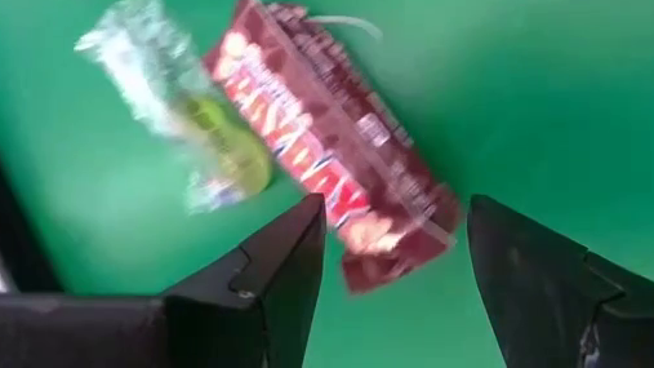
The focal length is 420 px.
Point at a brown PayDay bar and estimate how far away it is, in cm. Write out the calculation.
Location: (280, 65)
Edges: (280, 162), (379, 98)
Size in pixels = √((379 - 280)² + (162 - 98)²) = 118 px
Physical size ≈ 3.5 cm
Depth = focal length · physical size / size in pixels = 420 · 3.5 / 118 = 12.5 cm
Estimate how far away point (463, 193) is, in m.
0.129
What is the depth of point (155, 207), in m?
0.168
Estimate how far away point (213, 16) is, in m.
0.145
